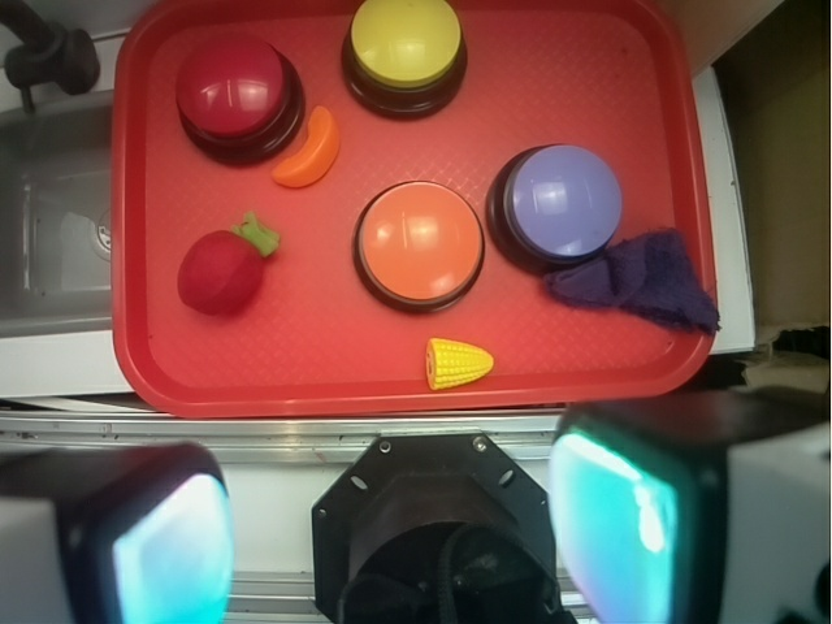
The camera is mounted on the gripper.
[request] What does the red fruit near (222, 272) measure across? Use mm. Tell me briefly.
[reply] Around 45mm across.
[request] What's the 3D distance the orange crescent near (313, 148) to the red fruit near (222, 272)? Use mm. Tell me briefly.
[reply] roughly 101mm
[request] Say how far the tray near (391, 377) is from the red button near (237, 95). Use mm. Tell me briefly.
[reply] roughly 205mm
